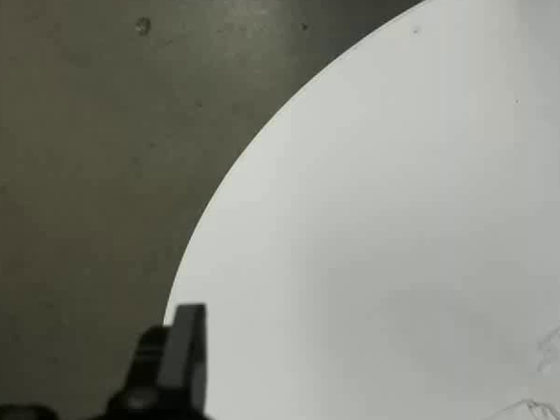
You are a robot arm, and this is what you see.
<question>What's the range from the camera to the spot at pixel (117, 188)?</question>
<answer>145.0 cm</answer>
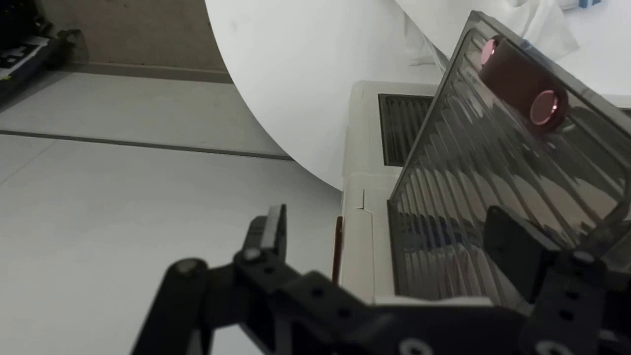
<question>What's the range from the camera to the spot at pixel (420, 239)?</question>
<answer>29.4 cm</answer>
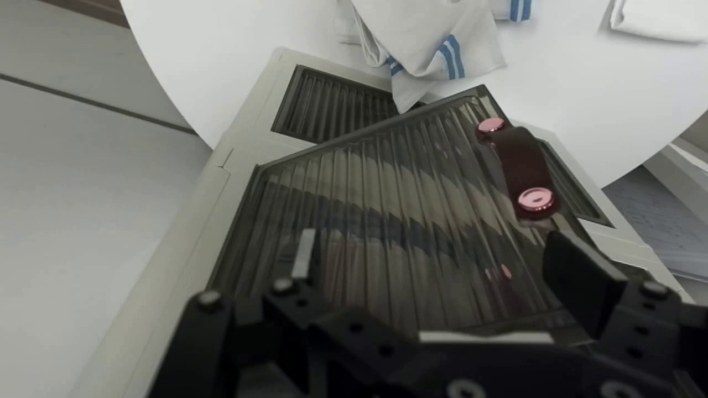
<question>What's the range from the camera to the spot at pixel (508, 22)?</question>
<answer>56.4 cm</answer>
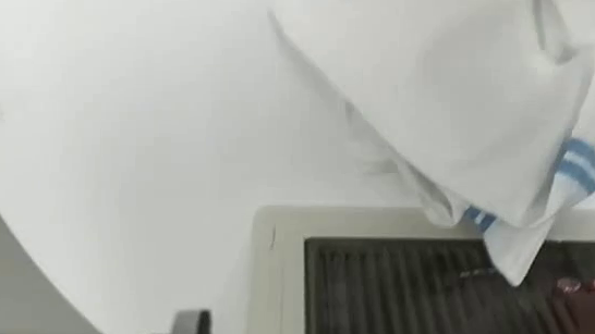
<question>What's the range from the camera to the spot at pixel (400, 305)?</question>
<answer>56.0 cm</answer>
